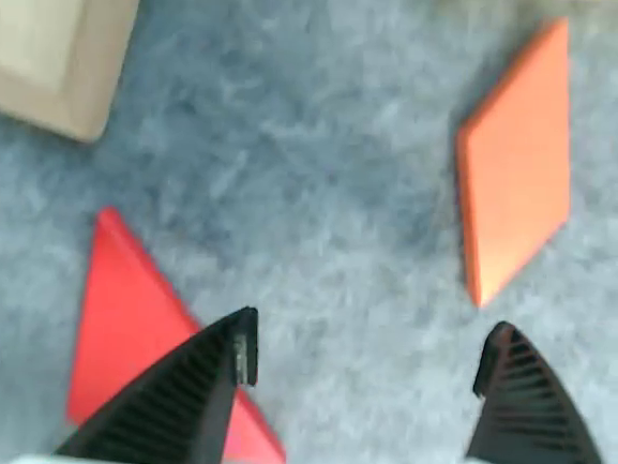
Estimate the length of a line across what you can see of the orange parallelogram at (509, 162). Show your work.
True size ≈ 2.9 cm
Edge pixels: (455, 163), (570, 162)
Apparent size = √((570 - 455)² + (163 - 162)²) = 115 px
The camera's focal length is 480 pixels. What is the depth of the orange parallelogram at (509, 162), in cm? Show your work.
Depth = focal length · true size / apparent size = 480 · 2.9 / 115 = 12.1 cm
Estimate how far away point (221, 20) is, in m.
0.120
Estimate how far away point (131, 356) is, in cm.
13.9
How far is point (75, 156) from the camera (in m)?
0.128
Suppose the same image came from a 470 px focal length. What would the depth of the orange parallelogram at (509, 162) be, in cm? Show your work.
Depth = focal length · true size / apparent size = 470 · 2.9 / 115 = 11.9 cm
